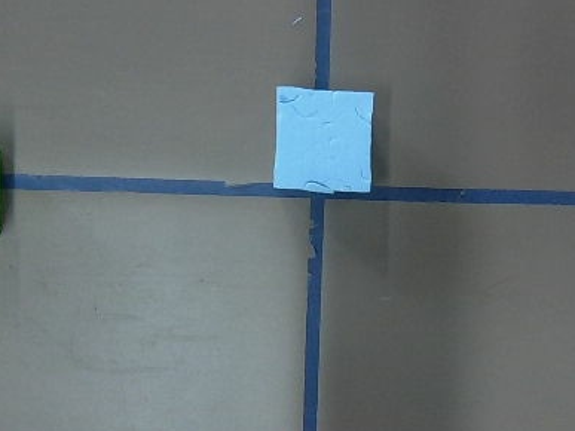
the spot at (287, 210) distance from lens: 487 millimeters
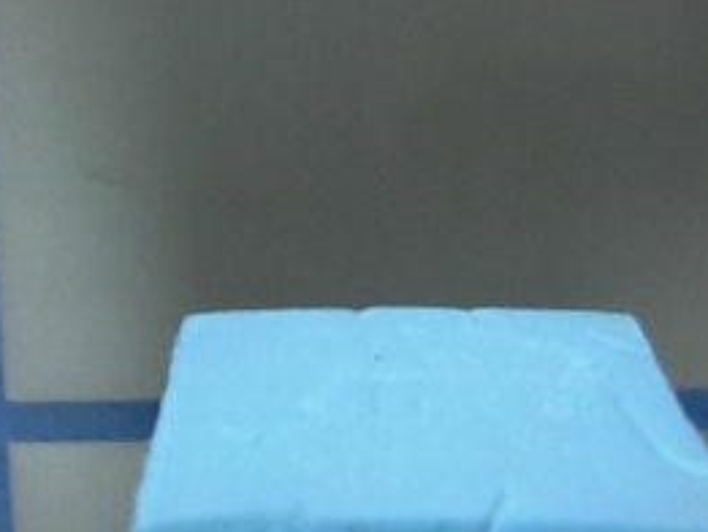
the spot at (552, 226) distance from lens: 266 millimeters
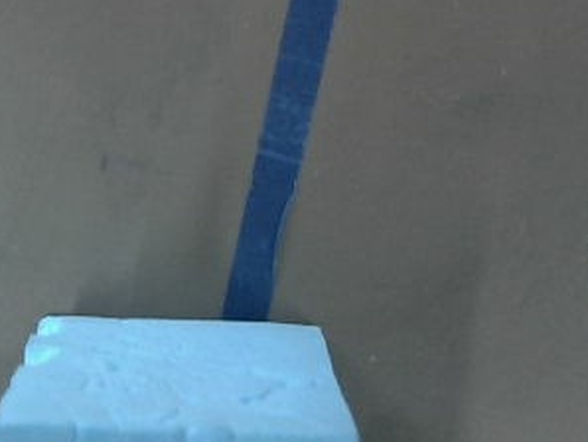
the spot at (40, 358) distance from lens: 167 millimeters
